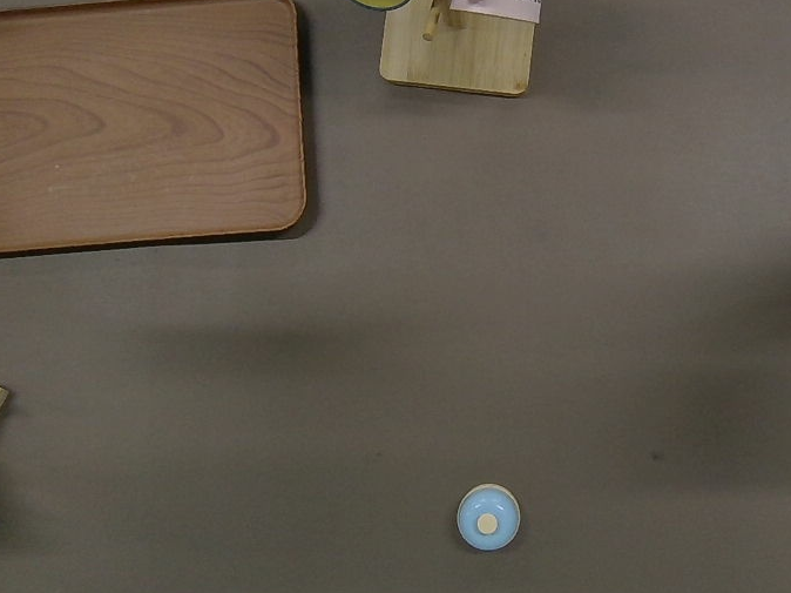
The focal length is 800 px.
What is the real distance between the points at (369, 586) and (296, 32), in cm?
58.8
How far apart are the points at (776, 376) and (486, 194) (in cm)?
36.1
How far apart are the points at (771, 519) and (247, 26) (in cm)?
76.4
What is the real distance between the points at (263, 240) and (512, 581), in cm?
44.1
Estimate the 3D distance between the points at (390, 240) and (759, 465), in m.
0.45
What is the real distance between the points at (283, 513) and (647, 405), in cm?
39.3
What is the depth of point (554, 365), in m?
0.84
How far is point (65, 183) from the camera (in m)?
0.85
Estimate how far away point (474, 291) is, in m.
0.85
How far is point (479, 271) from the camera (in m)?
0.85
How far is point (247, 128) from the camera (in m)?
0.85
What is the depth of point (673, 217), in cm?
85.6
